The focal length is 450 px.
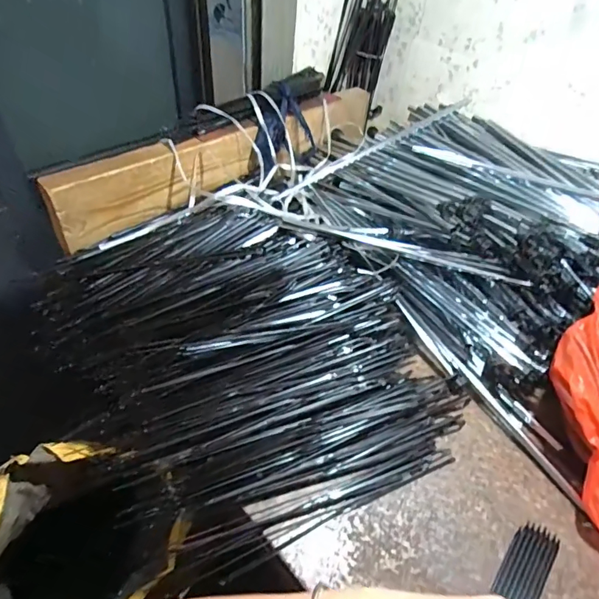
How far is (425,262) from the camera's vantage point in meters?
0.599

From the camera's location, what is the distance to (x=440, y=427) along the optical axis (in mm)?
490

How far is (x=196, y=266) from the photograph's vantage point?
558mm

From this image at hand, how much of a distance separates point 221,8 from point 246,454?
0.778m

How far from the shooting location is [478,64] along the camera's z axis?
72.4cm

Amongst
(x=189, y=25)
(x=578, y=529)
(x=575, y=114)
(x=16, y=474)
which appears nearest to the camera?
(x=578, y=529)

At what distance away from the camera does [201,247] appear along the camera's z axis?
57.6 centimetres

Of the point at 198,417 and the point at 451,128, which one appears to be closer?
the point at 198,417

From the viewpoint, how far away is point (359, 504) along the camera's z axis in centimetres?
42.8

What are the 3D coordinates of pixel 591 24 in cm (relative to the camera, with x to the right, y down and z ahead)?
(39.1, -36.7, 59.6)

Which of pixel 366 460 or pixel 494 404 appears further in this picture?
pixel 494 404

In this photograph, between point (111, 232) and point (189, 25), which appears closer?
point (111, 232)

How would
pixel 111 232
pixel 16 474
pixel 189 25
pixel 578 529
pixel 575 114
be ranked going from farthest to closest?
1. pixel 189 25
2. pixel 575 114
3. pixel 111 232
4. pixel 16 474
5. pixel 578 529

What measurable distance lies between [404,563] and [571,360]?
0.249 m

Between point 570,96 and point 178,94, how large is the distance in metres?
0.734

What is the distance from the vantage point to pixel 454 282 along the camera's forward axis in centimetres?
58.1

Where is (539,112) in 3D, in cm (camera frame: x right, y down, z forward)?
(37.3, -29.2, 69.6)

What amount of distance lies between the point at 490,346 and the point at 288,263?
0.255 m

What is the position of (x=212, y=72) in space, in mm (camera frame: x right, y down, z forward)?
(-174, -455, 896)

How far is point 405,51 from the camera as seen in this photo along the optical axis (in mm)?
806

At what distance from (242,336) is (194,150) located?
0.958 feet

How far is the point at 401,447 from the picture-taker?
0.466 m

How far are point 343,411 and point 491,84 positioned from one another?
59.1cm
